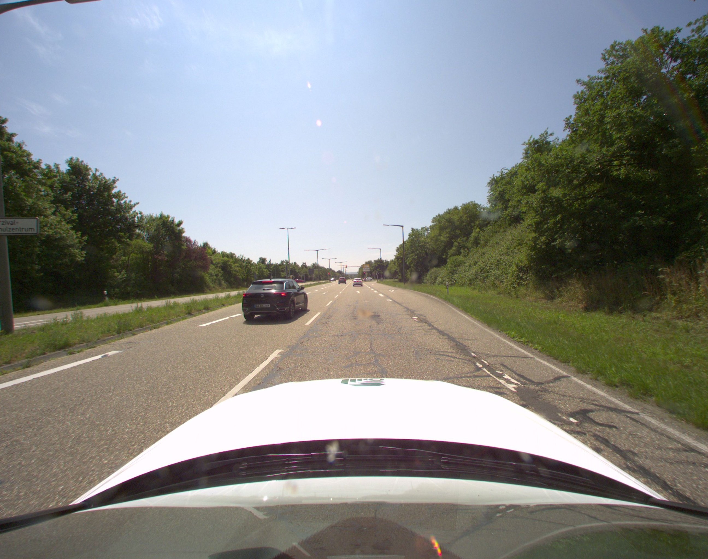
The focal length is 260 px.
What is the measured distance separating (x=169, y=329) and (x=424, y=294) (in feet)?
56.8

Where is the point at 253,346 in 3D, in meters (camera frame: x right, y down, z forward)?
(-2.40, 1.53, 6.01)

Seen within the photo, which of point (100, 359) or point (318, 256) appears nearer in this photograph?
point (100, 359)

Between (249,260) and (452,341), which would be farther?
(249,260)

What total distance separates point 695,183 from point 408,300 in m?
12.4

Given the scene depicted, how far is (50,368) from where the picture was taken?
4720mm

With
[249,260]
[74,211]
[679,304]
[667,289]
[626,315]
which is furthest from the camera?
[249,260]

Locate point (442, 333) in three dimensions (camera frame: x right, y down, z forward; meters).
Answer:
(2.16, 1.44, 6.89)

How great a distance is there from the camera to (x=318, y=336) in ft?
22.5

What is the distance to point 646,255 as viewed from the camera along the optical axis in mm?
10860

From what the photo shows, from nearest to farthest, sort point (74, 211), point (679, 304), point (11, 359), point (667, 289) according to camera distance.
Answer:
1. point (11, 359)
2. point (679, 304)
3. point (667, 289)
4. point (74, 211)

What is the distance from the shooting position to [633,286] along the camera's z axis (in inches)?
354

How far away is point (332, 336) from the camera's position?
6.85 meters

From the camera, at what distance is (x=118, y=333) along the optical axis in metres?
7.47

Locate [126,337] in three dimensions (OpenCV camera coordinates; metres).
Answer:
(-6.45, 1.63, 7.35)

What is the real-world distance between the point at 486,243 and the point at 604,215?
2236 cm

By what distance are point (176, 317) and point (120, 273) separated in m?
23.2

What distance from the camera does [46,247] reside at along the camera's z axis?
19.1m

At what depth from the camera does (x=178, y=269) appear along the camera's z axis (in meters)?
36.4

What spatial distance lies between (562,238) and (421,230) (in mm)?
39998

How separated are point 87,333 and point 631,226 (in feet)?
57.0

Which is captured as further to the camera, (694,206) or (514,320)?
(694,206)

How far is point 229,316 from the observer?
1102 cm
